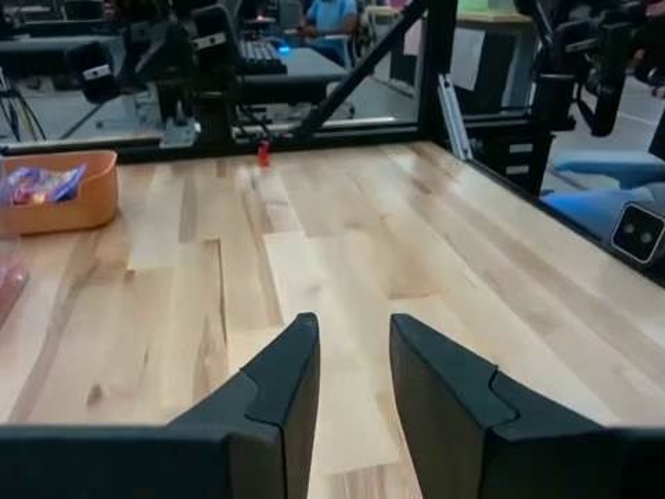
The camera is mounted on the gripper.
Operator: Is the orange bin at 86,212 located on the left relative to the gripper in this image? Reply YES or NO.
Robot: YES
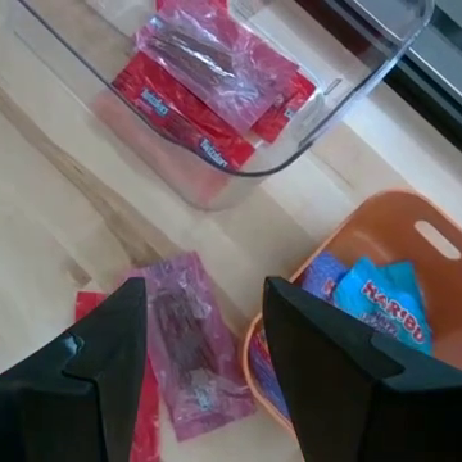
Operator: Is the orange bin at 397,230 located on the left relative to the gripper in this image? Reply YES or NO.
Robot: NO
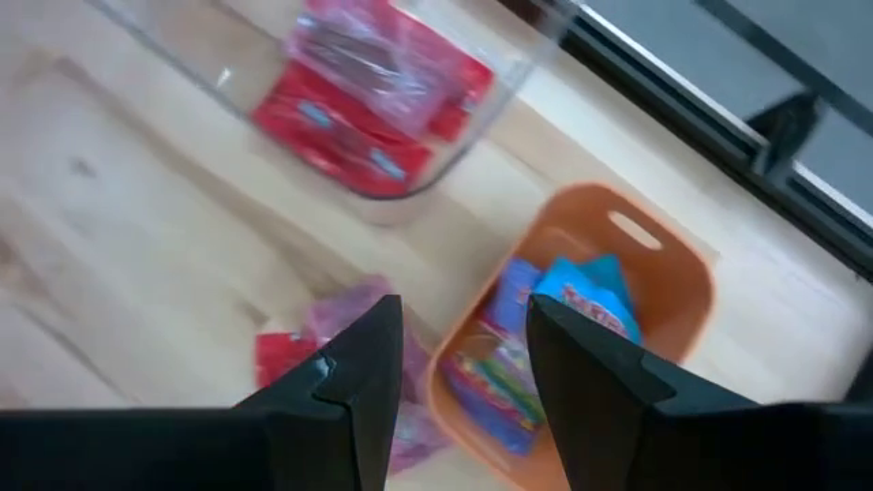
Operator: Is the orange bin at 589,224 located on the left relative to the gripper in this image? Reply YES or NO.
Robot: NO
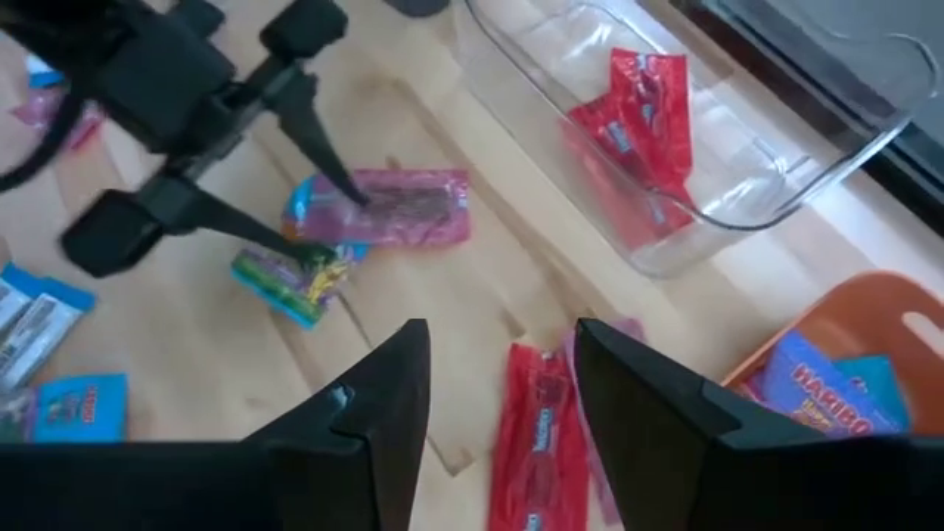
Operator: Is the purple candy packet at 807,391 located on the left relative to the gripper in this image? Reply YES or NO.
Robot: NO
